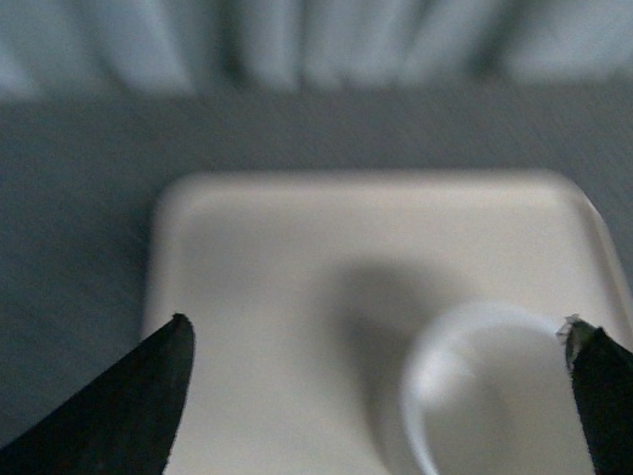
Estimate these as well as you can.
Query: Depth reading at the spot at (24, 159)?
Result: 313 millimeters
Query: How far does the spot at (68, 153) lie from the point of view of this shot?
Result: 318 millimeters
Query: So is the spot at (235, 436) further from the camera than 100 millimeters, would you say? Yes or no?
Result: yes
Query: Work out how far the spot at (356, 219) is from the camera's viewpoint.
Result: 317 millimeters
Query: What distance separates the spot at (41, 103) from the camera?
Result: 333 millimeters
